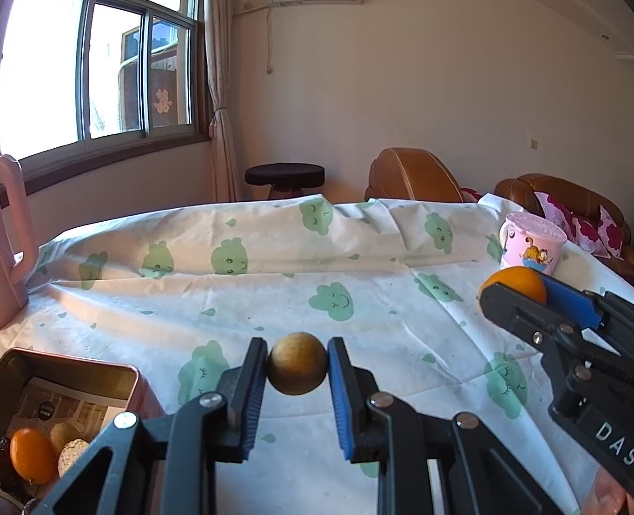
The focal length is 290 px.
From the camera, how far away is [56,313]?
0.728 ft

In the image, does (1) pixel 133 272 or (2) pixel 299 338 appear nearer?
(2) pixel 299 338

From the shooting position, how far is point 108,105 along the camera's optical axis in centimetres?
108.3

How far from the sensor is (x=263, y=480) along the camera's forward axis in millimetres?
120

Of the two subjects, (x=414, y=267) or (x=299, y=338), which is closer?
(x=299, y=338)

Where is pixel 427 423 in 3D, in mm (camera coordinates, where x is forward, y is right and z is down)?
(70, 34, 48)

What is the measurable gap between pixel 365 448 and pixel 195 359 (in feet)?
0.58

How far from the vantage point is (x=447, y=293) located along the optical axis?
297mm

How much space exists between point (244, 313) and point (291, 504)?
180 mm

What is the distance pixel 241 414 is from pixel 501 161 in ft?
9.38

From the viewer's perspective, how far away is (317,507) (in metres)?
0.11

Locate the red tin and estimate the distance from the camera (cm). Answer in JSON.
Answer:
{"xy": [128, 375], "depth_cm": 13.5}

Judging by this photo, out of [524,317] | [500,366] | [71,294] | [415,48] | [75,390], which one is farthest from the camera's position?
[415,48]

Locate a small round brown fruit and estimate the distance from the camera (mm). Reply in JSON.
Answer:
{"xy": [298, 363], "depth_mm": 102}

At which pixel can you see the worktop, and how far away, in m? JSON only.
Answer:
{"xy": [258, 291], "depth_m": 0.292}

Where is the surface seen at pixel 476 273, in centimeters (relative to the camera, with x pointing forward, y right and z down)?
(34.7, 22.0, 1.8)

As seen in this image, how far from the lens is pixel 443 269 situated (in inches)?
13.79

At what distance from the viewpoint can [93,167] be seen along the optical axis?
986mm

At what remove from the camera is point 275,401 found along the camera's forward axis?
173mm

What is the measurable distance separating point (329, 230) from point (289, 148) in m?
2.21
